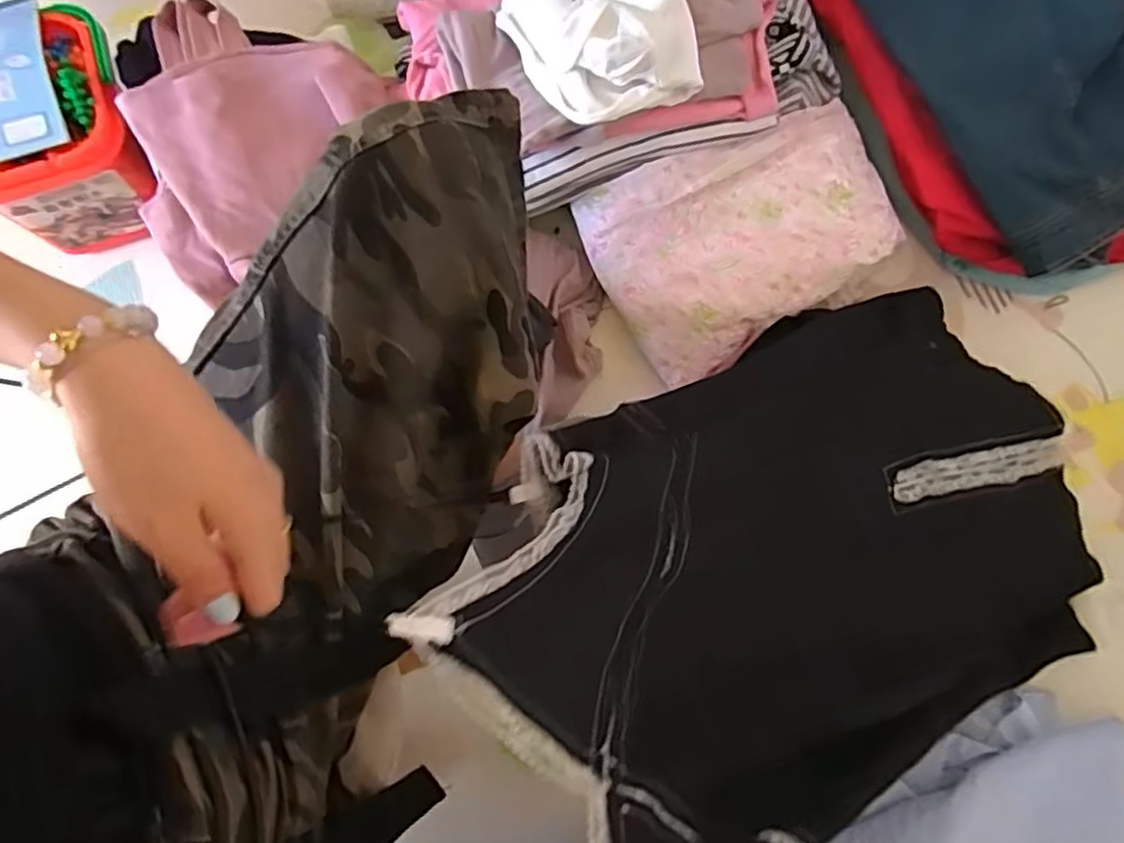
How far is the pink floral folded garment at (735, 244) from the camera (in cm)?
71.7
